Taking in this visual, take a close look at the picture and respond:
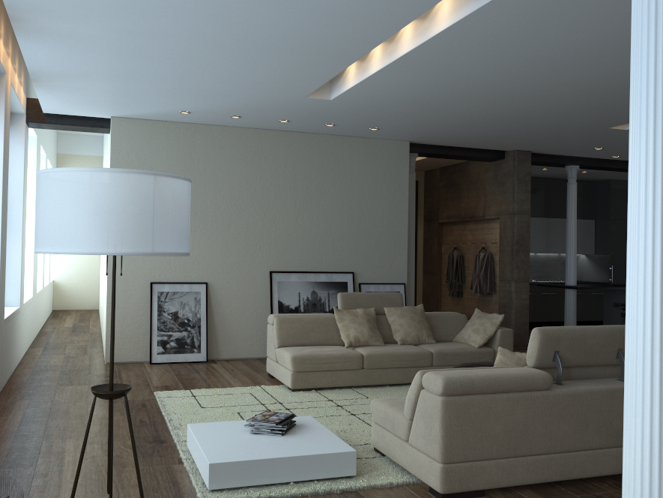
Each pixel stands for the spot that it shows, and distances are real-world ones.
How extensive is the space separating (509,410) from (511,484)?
1.41 ft

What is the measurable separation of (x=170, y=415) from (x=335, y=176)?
445 centimetres

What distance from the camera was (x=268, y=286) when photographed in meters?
8.70

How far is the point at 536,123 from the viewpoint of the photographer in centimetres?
800

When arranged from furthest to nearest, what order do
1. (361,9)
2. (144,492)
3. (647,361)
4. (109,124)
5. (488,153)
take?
(488,153) → (109,124) → (361,9) → (144,492) → (647,361)

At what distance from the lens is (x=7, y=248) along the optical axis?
7909mm

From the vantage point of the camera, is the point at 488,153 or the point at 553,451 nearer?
the point at 553,451

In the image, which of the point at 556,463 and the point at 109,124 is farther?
the point at 109,124

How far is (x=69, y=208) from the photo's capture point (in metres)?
2.80

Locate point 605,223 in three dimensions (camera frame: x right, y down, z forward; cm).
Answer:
(558, -53, 1357)

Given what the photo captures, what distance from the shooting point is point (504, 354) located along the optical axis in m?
4.33

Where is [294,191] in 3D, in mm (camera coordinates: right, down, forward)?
(-498, -762, 8820)

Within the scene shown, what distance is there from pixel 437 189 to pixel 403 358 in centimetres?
591

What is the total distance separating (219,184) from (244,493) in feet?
17.4

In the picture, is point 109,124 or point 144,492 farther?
point 109,124

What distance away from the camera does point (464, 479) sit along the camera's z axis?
3.78 metres

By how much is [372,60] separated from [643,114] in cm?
432

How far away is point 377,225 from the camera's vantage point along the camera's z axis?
9238 millimetres

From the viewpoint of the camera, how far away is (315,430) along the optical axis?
452 centimetres

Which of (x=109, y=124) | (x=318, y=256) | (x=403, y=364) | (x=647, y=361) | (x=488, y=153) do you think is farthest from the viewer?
(x=488, y=153)

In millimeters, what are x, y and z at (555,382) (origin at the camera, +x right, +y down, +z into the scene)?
(1434, 851, 4277)

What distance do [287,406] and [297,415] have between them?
14.8 inches

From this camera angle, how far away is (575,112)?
7348mm
